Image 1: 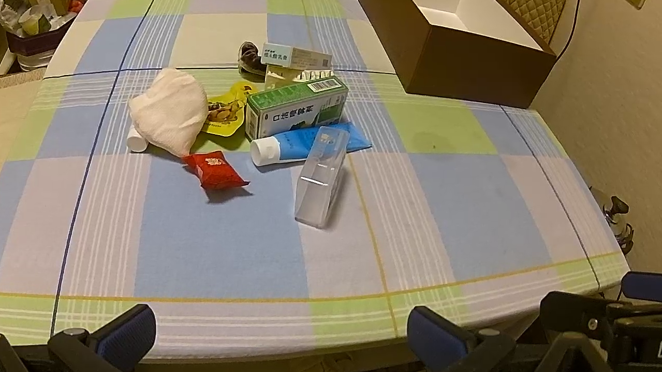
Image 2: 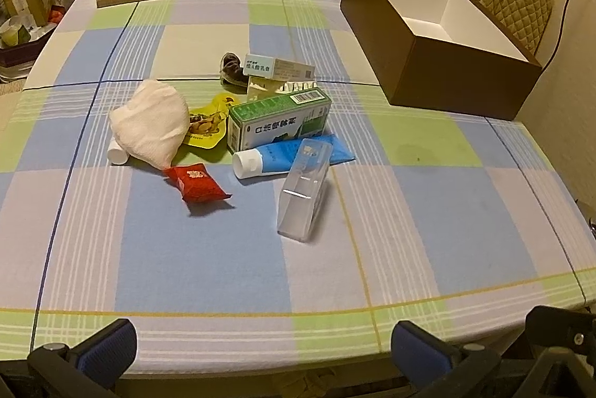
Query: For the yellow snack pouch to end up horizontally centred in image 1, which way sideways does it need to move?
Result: Right.
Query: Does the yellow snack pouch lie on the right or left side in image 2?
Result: Left.
